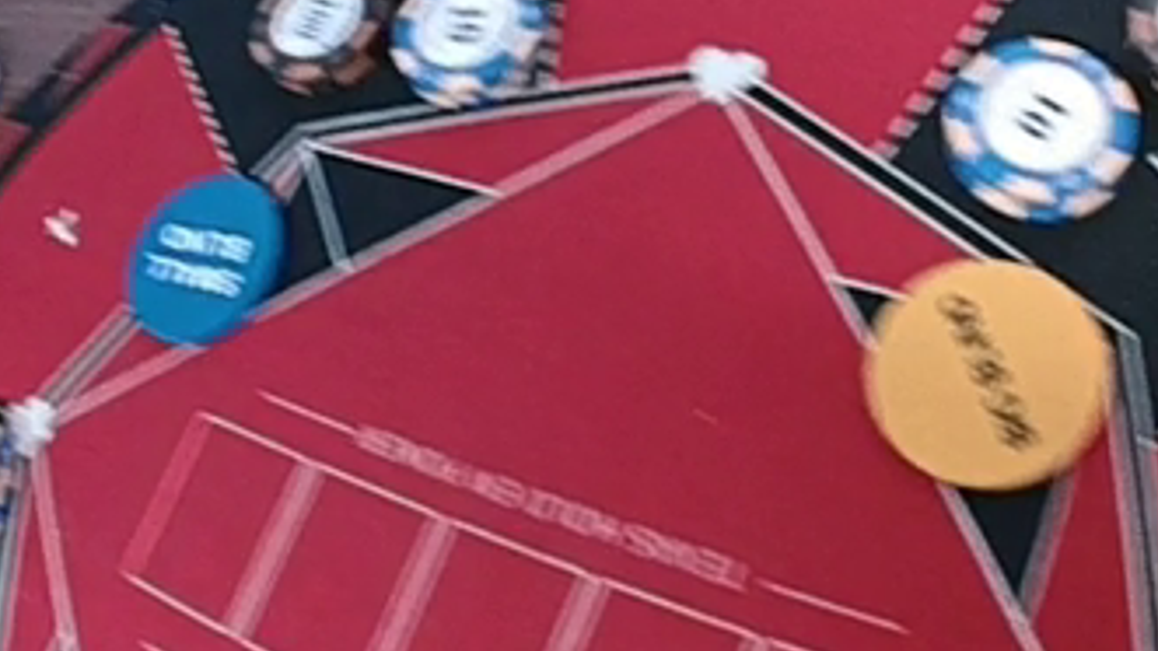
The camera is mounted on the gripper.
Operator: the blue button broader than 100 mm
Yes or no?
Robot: no
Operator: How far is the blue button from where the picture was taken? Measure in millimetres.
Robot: Looking through the camera, the blue button is about 303 mm away.
